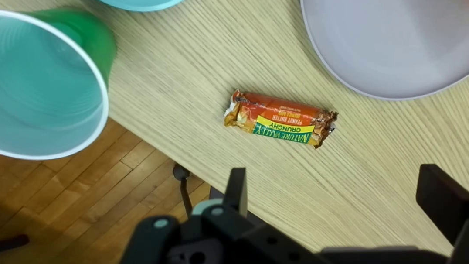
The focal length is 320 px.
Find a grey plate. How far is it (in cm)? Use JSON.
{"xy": [405, 41], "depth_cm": 34.1}
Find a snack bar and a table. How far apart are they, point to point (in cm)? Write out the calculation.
Snack bar: at (281, 118), depth ≈ 33.7 cm
Table: at (187, 55), depth ≈ 31.1 cm
Gap across the image ≈ 11.0 cm
Depth gap = 33.7 - 31.1 = 2.6 cm
Total distance = √(gap across the image² + depth gap²) = √(11.0² + 2.6²) = 11.3 cm
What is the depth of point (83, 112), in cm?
24.7
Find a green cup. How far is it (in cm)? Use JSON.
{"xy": [56, 82], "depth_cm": 26.9}
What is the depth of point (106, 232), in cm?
135.1
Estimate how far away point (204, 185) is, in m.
1.306
